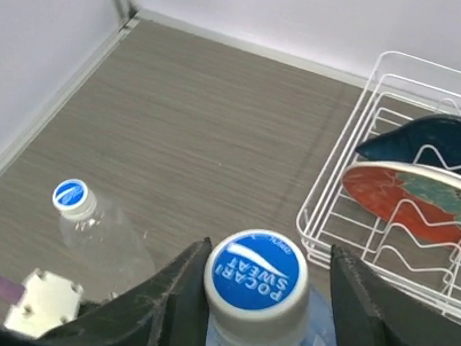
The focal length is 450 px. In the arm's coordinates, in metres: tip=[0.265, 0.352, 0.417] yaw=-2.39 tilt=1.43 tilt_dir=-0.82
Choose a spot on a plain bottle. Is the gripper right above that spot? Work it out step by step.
Plain bottle: at (101, 243)
Going straight down, the gripper lands at: (271, 256)
Gap right in the picture ≈ -0.176 m
Gap up in the picture ≈ 0.129 m
Picture right, in the arm's axes = (cos(yaw), sin(yaw)) = (cos(-2.39), sin(-2.39)) = (-0.731, -0.683)
Picture up, in the arm's axes = (-sin(yaw), cos(yaw)) = (0.683, -0.731)
Move = gap right × picture right + gap up × picture up = -0.176 × (-0.731, -0.683) + 0.129 × (0.683, -0.731) = (0.217, 0.026) m
New position = tip + move = (0.265, 0.352) + (0.217, 0.026) = (0.482, 0.378) m
Distance to move = √(0.217² + 0.026²) = 0.219 m
Lined up (within 0.02 m)? 0.219 ≥ 0.02, so no
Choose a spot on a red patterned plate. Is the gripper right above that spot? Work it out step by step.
Red patterned plate: at (450, 209)
Going straight down, the gripper lands at: (271, 256)
Gap right in the picture ≈ 0.178 m
Gap up in the picture ≈ 0.186 m
Picture right, in the arm's axes = (cos(yaw), sin(yaw)) = (cos(-2.39), sin(-2.39)) = (-0.731, -0.683)
Picture up, in the arm's axes = (-sin(yaw), cos(yaw)) = (0.683, -0.731)
Move = gap right × picture right + gap up × picture up = 0.178 × (-0.731, -0.683) + 0.186 × (0.683, -0.731) = (-0.003, -0.258) m
New position = tip + move = (0.265, 0.352) + (-0.003, -0.258) = (0.262, 0.094) m
Distance to move = √((-0.003)² + (-0.258)²) = 0.258 m
Lined up (within 0.02 m)? 0.258 ≥ 0.02, so no
